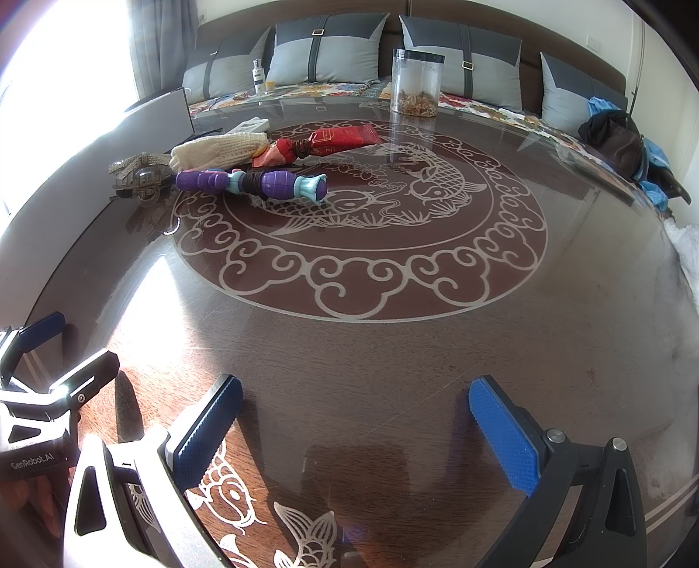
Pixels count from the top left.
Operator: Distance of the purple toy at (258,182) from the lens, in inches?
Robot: 6.9 in
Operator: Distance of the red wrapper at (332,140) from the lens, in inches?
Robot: 8.4 in
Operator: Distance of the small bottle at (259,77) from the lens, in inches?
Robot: 30.3 in
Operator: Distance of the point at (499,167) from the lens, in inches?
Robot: 9.7 in
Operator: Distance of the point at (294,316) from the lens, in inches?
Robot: 5.3 in
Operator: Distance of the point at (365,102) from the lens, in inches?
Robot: 16.2 in
